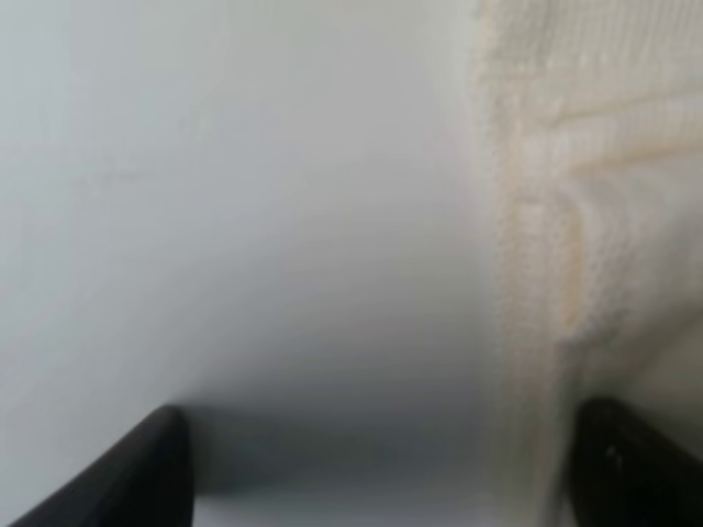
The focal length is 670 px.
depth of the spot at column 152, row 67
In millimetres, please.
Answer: 96 millimetres
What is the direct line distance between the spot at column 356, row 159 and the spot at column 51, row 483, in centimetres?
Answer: 7.9 centimetres
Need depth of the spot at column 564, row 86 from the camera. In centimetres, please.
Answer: 9.8 centimetres
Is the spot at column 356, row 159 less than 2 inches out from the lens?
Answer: no
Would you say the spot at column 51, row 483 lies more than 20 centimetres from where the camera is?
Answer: no
